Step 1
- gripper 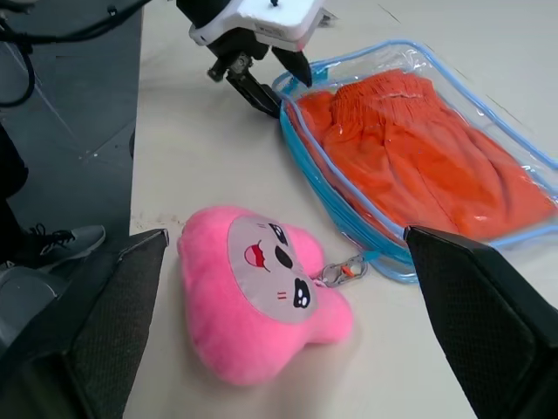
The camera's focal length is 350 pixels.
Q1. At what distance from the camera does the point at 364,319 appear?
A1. 200 mm.

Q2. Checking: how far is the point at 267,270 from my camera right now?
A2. 162 mm.

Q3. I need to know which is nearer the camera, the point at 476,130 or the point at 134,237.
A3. The point at 134,237.

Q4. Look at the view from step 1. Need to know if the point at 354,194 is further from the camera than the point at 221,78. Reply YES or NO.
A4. NO.

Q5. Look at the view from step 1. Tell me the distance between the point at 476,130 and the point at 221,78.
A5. 223 mm.

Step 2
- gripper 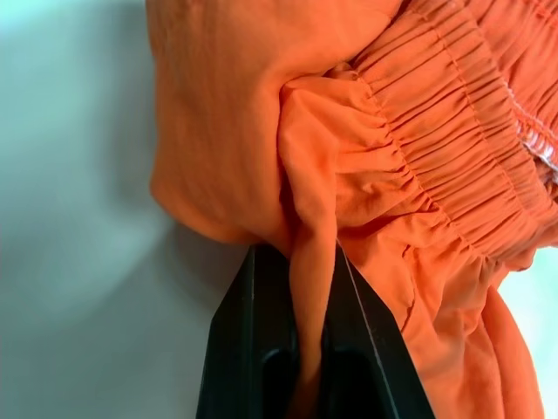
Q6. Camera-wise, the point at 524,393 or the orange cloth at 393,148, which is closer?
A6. The orange cloth at 393,148.

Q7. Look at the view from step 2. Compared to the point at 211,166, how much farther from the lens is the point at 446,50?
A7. 21 mm.

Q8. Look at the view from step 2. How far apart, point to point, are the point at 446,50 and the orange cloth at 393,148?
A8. 28 mm.

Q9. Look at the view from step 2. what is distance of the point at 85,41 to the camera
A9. 101 mm.

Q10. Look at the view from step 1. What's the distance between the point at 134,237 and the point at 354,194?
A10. 170 mm.

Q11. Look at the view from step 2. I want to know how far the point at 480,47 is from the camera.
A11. 87 mm.

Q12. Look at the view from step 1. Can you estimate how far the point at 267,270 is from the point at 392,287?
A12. 94 mm.

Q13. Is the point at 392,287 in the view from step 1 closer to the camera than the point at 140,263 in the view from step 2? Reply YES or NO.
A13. NO.

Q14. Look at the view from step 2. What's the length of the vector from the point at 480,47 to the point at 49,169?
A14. 117 mm.

